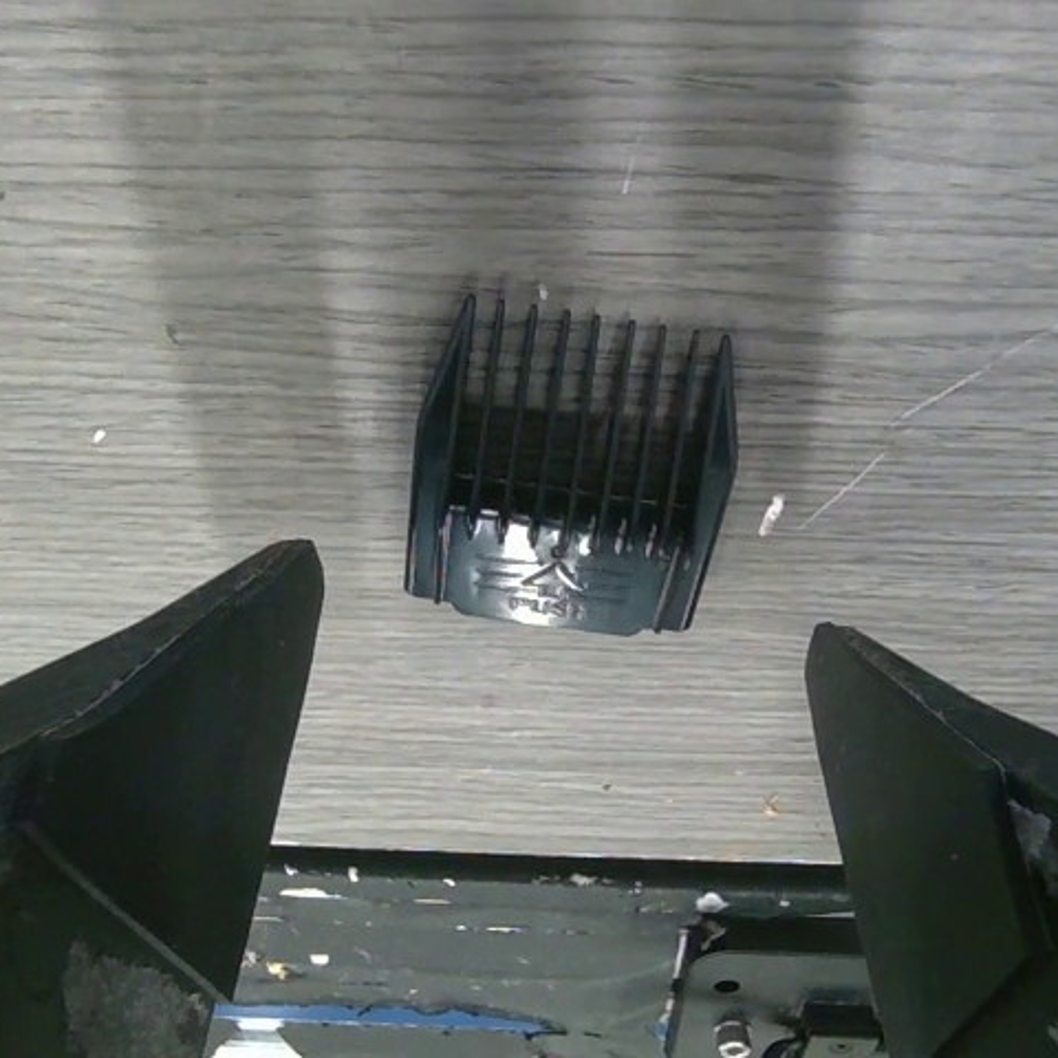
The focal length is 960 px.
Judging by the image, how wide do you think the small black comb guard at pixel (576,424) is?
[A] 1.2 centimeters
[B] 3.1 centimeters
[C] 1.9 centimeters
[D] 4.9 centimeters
[D]
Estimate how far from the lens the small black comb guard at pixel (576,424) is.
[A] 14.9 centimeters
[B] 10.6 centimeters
[A]
